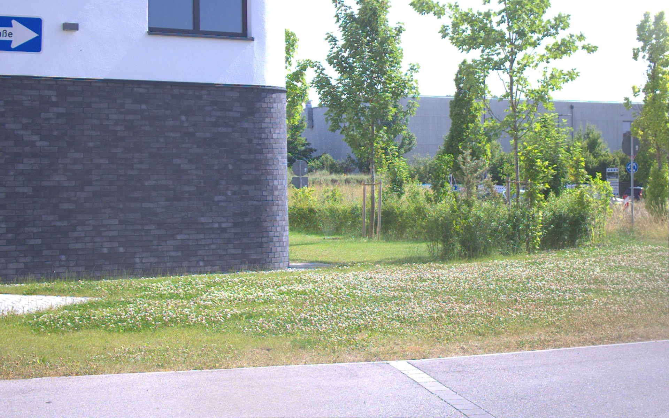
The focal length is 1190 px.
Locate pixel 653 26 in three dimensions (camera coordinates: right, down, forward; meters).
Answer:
(8.63, -4.75, 32.13)

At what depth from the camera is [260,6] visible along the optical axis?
1857 centimetres

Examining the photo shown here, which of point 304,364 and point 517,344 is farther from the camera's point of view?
point 517,344

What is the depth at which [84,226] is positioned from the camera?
1710 centimetres

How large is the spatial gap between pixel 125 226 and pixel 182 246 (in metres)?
0.95

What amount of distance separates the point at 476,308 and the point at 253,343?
2967mm

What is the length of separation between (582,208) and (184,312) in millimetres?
10839

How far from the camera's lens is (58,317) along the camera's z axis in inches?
495

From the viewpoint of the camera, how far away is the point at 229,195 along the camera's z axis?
18.3 meters

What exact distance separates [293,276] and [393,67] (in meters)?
11.7

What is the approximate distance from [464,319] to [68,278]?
7.35m

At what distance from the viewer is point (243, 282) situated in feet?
52.5

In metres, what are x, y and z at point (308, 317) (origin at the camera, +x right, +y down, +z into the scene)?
(-0.23, 1.10, 11.74)

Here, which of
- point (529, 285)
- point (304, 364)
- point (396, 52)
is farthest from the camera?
point (396, 52)

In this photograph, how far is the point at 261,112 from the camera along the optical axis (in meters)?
18.5

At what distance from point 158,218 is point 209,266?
3.59 feet

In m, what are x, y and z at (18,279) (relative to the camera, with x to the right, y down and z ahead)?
(-4.35, 1.04, 16.55)

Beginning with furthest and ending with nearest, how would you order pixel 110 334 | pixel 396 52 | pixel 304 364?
pixel 396 52
pixel 110 334
pixel 304 364

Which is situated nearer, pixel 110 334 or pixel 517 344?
pixel 517 344

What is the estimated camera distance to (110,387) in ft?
28.1

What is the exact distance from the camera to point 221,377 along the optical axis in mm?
8937

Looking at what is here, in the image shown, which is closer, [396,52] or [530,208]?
[530,208]

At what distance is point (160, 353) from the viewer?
10246 mm
